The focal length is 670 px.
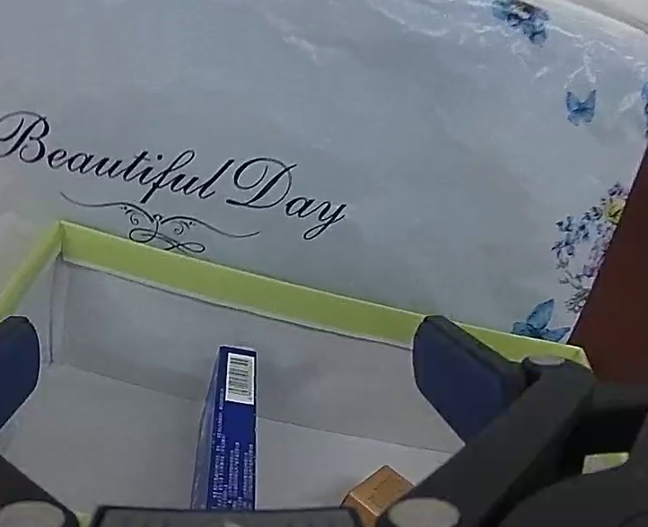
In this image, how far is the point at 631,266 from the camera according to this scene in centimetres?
36.0

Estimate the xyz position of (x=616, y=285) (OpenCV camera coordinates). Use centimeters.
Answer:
(17.1, 1.8, 36.4)

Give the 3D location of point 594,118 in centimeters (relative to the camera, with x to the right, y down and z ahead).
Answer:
(13.9, -6.8, 31.4)

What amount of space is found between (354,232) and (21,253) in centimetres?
17.0

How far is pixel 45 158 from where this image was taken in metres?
0.293

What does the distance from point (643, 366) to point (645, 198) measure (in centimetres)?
12.1

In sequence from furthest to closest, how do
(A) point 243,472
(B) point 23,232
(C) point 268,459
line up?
(C) point 268,459, (B) point 23,232, (A) point 243,472

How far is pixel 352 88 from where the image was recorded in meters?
0.293

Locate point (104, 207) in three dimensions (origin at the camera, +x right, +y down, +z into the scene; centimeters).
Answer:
(-10.6, -2.6, 31.0)

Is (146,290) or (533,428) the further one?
(146,290)

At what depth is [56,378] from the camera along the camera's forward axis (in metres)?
0.337

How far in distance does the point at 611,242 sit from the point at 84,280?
28.3 centimetres

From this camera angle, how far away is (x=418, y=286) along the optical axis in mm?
345

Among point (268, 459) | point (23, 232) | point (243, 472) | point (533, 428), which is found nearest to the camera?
point (533, 428)

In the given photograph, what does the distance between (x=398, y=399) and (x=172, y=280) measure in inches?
5.32

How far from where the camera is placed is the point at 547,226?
338 mm

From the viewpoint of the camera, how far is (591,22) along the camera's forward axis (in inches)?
12.15

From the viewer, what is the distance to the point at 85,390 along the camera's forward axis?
1.109 feet

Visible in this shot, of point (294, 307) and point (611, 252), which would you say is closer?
point (294, 307)

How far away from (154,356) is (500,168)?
0.199 m

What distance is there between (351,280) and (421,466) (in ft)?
0.388

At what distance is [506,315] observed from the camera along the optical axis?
1.187 feet
